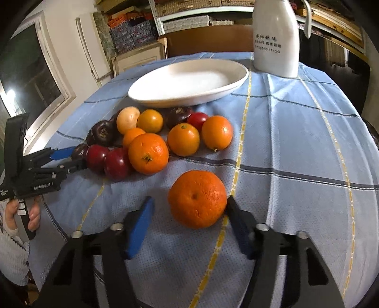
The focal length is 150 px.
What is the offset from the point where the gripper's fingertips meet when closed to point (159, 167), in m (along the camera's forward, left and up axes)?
(0.019, 0.033, 0.031)

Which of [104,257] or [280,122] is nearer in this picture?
[104,257]

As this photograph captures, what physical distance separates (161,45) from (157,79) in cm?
96.8

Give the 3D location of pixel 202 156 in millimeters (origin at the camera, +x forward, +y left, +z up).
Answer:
(168, -14, 6)

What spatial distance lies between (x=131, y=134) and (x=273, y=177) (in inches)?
6.72

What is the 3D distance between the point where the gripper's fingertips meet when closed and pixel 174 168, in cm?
4.8

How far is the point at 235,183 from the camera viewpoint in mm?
138

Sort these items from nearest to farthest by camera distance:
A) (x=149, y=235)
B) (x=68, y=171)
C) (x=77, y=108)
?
(x=149, y=235), (x=68, y=171), (x=77, y=108)

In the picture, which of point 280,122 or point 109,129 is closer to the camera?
point 280,122

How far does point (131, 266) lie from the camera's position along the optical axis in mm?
100

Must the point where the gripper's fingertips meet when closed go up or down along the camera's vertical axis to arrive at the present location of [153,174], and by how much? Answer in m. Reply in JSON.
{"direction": "up", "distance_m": 0.021}

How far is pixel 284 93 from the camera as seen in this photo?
0.229m

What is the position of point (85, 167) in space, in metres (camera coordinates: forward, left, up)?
(0.188, 0.166, -0.010)

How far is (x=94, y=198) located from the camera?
0.515 ft

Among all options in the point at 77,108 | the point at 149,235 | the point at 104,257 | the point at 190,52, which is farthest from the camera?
the point at 190,52

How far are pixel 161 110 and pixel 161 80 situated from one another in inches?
6.01

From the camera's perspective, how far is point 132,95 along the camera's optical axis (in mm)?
260

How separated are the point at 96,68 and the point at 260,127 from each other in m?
1.612

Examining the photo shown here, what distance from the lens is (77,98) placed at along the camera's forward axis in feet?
3.151

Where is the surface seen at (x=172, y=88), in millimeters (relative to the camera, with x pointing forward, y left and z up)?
(294, 39, 163)

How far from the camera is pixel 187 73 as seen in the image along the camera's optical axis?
341 mm

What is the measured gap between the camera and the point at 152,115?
0.190 metres

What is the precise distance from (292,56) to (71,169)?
1.710ft

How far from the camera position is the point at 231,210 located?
99 mm

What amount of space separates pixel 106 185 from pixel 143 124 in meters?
0.097

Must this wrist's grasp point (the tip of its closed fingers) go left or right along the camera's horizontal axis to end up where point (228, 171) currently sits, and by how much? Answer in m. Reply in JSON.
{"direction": "right", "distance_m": 0.037}

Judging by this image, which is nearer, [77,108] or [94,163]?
[94,163]
